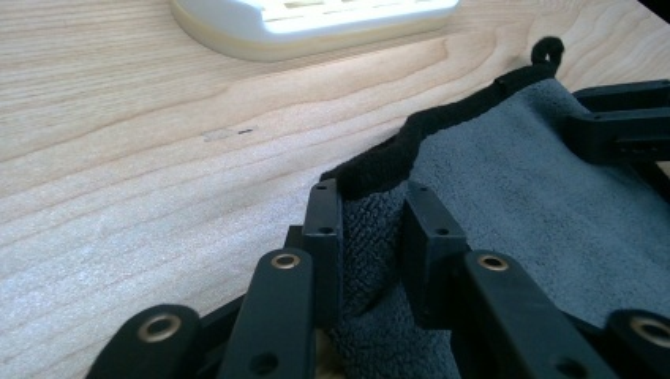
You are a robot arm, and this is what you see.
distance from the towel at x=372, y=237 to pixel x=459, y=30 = 7 inches.
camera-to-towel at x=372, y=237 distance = 4 inches.
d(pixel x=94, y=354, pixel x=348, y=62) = 6 inches.
